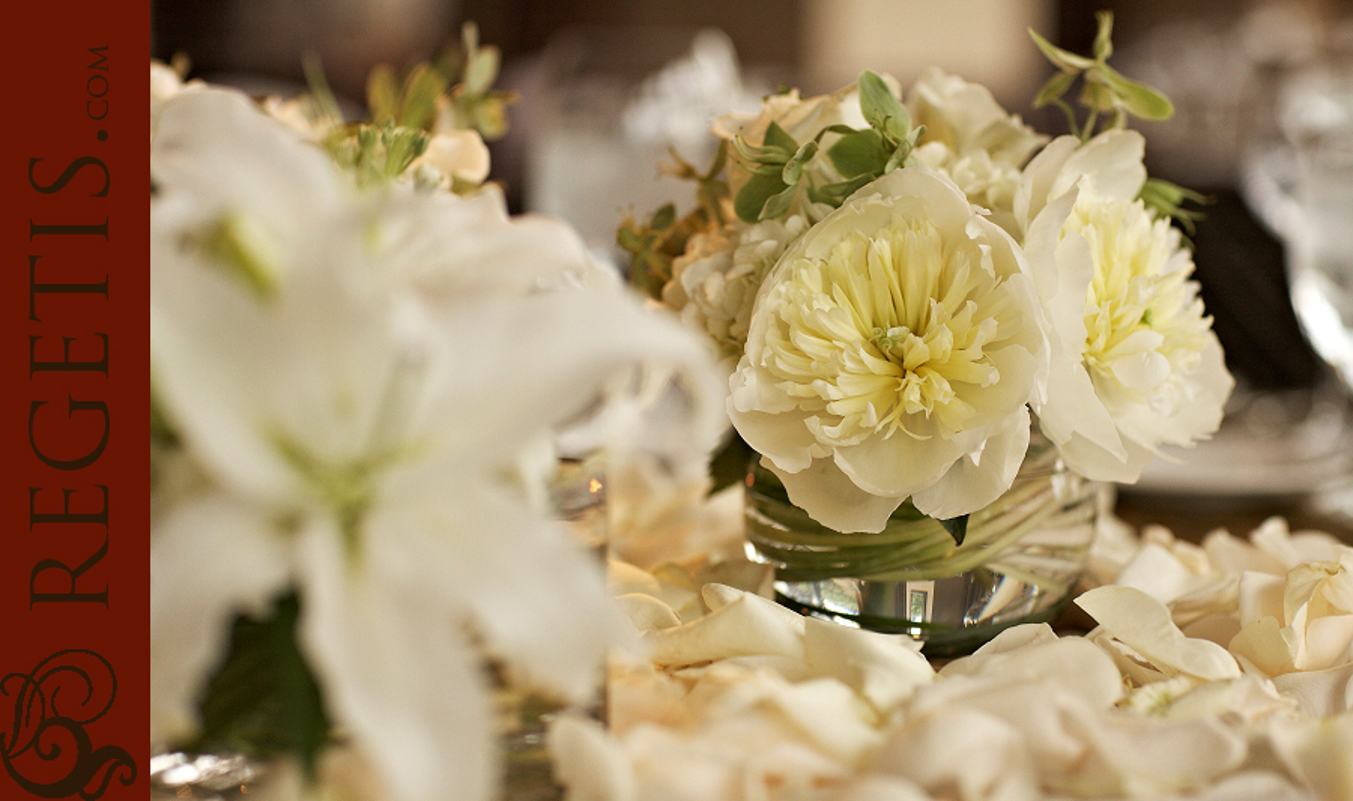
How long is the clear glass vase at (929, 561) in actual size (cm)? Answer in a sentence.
At its longest, the clear glass vase at (929, 561) measures roughly 11.3 cm.
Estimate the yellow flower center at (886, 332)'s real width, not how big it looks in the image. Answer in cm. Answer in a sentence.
The estimated width of the yellow flower center at (886, 332) is 7.4 cm.
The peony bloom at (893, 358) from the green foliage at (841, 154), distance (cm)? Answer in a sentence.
A straight line from the peony bloom at (893, 358) to the green foliage at (841, 154) would be 7.1 cm long.
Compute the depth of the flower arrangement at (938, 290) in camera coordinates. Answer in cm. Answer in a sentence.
The depth at the flower arrangement at (938, 290) is 46.4 cm.
